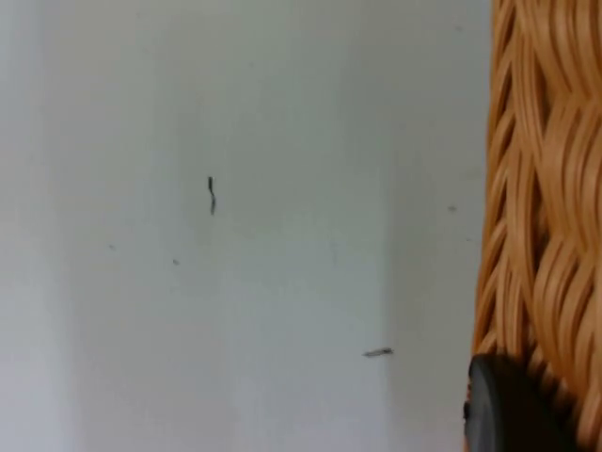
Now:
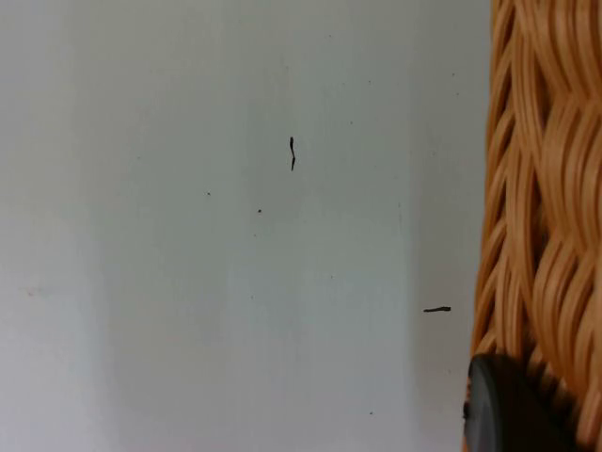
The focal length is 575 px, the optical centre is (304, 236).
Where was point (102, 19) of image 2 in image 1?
out of view
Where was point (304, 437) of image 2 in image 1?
out of view
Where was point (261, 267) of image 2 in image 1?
[177, 318]
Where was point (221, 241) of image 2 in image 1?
[127, 292]
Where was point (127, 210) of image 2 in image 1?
[10, 263]
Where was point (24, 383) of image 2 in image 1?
out of view
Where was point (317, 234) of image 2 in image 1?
[240, 276]
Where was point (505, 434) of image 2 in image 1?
on the gripper
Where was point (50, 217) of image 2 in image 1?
out of view
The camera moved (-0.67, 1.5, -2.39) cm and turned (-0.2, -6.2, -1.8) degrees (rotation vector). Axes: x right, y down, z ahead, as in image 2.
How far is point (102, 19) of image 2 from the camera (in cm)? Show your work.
Same point in image 1: out of view, so can't triangulate
Estimated depth ≈ 20.8 cm
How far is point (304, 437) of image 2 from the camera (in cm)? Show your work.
Same point in image 1: out of view, so can't triangulate
Estimated depth ≈ 25.2 cm
